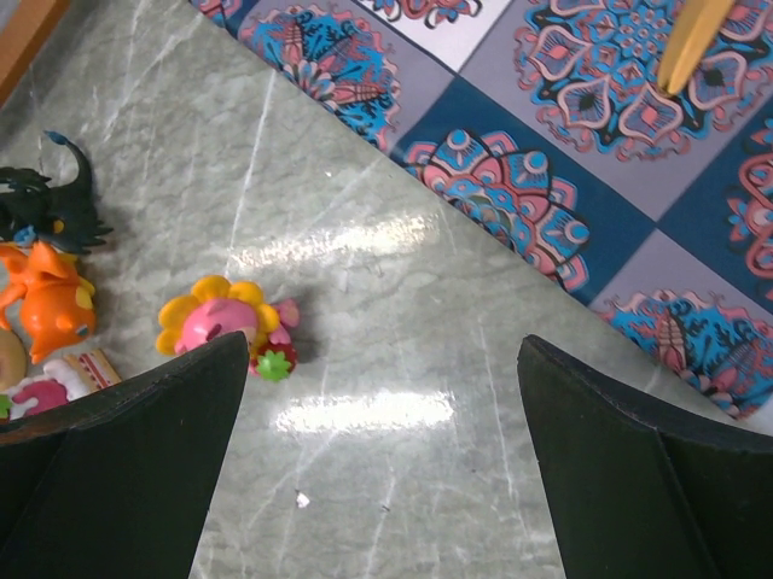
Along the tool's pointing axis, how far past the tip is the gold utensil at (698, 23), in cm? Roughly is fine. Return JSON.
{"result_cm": 13}

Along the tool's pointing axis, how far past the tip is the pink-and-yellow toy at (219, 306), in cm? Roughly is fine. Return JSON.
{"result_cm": 5}

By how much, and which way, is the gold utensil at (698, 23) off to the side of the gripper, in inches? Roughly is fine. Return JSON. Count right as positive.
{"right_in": 5}

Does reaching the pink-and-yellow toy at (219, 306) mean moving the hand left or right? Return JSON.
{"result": "left"}

